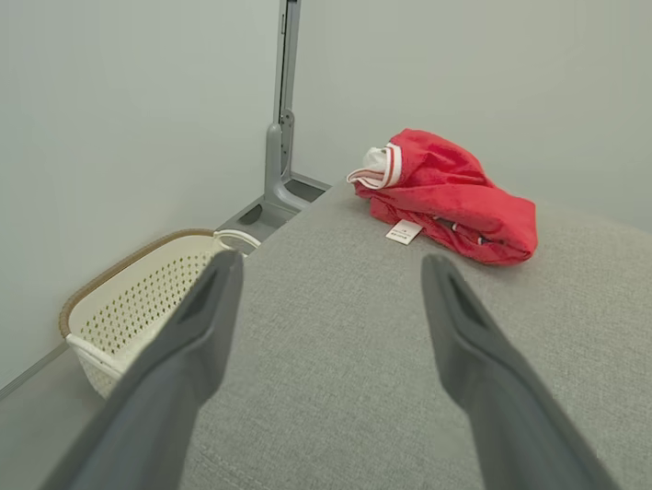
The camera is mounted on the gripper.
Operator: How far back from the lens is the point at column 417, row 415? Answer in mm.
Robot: 298
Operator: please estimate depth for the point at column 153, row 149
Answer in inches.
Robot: 26.1
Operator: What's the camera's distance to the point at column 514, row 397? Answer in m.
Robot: 0.068
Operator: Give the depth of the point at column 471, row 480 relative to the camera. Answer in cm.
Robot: 27.0
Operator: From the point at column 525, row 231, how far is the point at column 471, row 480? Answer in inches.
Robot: 8.3
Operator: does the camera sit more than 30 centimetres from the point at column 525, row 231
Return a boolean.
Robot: true
